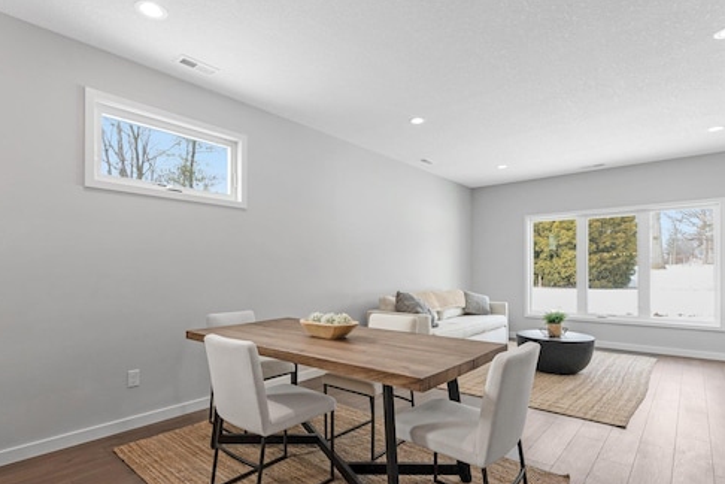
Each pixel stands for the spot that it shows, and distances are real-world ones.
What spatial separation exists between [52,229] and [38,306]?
494mm

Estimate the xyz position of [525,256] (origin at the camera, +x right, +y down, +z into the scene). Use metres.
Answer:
(2.70, 0.26, 6.70)

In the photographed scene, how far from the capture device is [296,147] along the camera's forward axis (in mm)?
4110

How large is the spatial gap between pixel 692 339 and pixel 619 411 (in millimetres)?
3061

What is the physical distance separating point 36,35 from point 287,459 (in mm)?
3049

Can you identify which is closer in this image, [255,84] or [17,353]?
[17,353]

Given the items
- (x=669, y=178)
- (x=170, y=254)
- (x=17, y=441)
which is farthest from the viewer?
(x=669, y=178)

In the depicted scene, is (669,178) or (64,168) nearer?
(64,168)

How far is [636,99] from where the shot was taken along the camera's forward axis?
3.61m

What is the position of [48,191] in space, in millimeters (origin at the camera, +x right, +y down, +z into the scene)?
(-1994, -312, 2472)

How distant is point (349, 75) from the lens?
10.4 ft

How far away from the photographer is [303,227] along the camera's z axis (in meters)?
4.10

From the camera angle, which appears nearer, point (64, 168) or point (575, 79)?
point (64, 168)

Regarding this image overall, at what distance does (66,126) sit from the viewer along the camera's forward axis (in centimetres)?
257

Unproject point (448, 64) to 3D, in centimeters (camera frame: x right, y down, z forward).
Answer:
(62, -128, 301)

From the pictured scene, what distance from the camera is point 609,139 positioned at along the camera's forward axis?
4.68 meters

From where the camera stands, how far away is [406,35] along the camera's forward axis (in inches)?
104

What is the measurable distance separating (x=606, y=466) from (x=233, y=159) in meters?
3.56

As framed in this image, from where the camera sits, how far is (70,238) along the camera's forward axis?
2.54 meters

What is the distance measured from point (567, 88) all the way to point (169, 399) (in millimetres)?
4052

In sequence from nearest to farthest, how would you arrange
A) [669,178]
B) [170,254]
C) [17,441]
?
[17,441]
[170,254]
[669,178]

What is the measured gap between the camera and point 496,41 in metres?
2.71

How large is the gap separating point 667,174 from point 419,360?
5.65m
